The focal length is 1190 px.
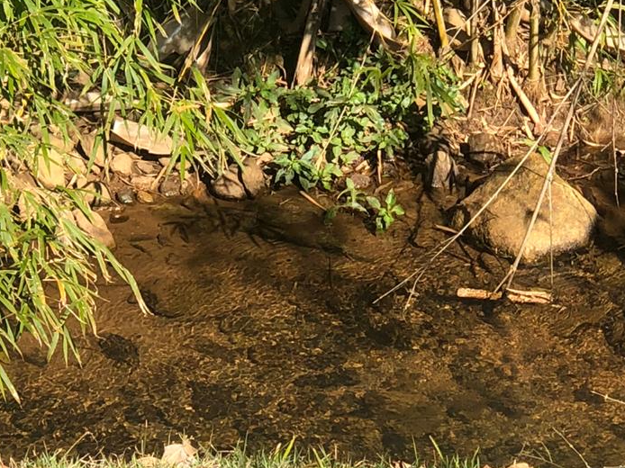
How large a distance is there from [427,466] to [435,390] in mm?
970

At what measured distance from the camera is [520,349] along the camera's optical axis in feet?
17.5

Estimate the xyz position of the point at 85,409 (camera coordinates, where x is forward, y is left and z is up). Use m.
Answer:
(4.88, 0.93, -0.72)

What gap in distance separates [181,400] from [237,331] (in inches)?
24.0

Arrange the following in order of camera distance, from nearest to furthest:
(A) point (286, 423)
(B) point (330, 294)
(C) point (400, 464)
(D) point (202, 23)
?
(C) point (400, 464)
(A) point (286, 423)
(B) point (330, 294)
(D) point (202, 23)

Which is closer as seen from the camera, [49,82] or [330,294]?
[49,82]

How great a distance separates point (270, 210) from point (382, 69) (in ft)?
3.59

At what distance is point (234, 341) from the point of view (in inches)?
212

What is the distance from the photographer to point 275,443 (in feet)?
15.3

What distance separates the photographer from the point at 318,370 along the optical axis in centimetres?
520

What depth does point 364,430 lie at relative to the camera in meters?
4.75

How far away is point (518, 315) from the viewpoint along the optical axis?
5627 mm

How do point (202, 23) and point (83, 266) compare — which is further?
point (202, 23)

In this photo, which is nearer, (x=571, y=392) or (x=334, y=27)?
(x=571, y=392)

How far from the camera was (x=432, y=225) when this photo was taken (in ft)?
21.2

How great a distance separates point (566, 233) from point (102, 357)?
2498 millimetres

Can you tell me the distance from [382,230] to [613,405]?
1.89 metres

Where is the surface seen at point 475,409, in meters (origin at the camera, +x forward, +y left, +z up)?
(4.89, -0.67, -0.72)

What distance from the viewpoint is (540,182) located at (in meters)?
6.32

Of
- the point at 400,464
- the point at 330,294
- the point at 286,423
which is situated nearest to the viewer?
the point at 400,464

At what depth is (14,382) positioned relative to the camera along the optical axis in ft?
16.5

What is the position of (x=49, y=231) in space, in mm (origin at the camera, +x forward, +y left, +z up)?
(4234, 935, 8)

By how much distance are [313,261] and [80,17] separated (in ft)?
7.76
